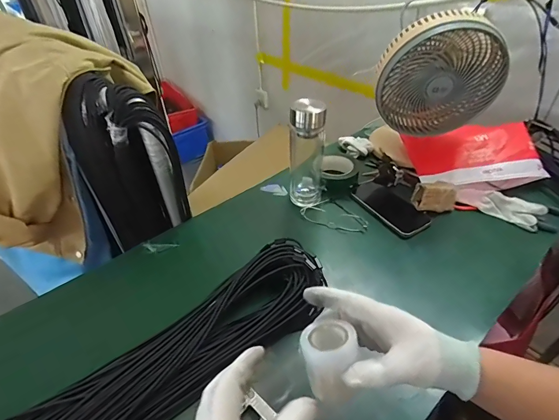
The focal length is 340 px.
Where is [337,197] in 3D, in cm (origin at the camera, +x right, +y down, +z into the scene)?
(12.4, -2.6, 71.3)

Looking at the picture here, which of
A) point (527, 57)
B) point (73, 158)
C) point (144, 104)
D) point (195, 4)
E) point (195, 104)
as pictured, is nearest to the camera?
point (144, 104)

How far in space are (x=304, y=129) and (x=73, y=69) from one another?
0.383m

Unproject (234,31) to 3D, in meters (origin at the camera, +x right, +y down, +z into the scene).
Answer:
(-0.214, -0.848, 1.595)

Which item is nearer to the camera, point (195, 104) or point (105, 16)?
point (105, 16)

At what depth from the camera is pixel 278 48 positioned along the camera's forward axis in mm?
1446

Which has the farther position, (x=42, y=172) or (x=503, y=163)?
(x=503, y=163)

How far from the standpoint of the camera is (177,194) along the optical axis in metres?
0.620

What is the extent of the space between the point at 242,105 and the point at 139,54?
1.035 metres

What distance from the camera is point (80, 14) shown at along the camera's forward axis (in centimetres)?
91.0

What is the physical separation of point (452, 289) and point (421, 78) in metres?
0.364

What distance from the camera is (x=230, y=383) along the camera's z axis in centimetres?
27.1

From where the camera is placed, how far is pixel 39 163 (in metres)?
0.551

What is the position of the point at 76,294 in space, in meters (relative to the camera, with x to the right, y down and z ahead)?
(-0.353, 0.147, 0.584)

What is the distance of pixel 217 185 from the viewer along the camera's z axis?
1.630 meters

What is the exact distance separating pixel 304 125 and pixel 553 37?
0.645m

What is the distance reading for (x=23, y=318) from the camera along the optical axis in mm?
519

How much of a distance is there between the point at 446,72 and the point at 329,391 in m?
0.548

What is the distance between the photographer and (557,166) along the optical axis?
0.670 m

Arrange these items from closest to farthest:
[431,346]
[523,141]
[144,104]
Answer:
[431,346] < [144,104] < [523,141]

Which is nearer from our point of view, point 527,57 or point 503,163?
point 503,163

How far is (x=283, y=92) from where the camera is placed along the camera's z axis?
1.528 meters

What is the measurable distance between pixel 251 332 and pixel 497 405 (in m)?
0.297
